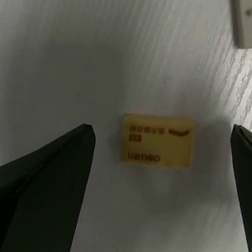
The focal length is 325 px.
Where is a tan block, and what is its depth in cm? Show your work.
Pixel: (157, 138)
Endpoints: (121, 138), (193, 144)
Size in the image = sqrt((193 - 121)^2 + (144 - 138)^2) = 72 px
True size ≈ 3.3 cm
Distance from the camera = focal length * true size / size in the image = 325 * 3.3 / 72 = 14.9 cm
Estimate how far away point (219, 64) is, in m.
0.155
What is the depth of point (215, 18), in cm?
15.2
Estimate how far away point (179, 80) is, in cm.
15.5
